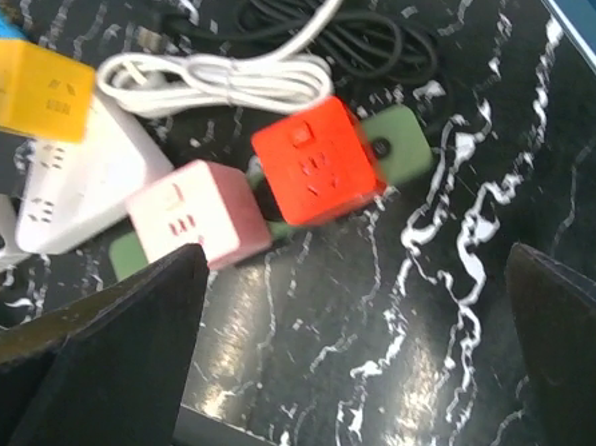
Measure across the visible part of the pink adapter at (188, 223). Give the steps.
Actual size ≈ 7.7 cm
Opposite edges: (142, 244), (252, 195)
Apparent size = √((252 − 142)² + (244 − 195)²) = 120 px
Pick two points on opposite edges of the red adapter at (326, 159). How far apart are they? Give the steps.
Actual size ≈ 6.2 cm
Opposite edges: (270, 185), (367, 142)
Apparent size = √((367 − 270)² + (185 − 142)²) = 106 px
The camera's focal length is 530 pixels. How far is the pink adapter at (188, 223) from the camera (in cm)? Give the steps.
Depth = focal length × actual size ÷ apparent size = 530 × 7.7 ÷ 120 = 34.0 cm
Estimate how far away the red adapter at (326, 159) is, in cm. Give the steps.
Depth = focal length × actual size ÷ apparent size = 530 × 6.2 ÷ 106 = 31.0 cm
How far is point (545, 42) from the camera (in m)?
0.378
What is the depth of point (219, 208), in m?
0.313
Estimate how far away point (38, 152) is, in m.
0.405
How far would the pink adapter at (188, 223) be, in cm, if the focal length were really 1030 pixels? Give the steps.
Depth = focal length × actual size ÷ apparent size = 1030 × 7.7 ÷ 120 = 66.1 cm
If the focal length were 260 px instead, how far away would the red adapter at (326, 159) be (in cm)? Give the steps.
Depth = focal length × actual size ÷ apparent size = 260 × 6.2 ÷ 106 = 15.2 cm
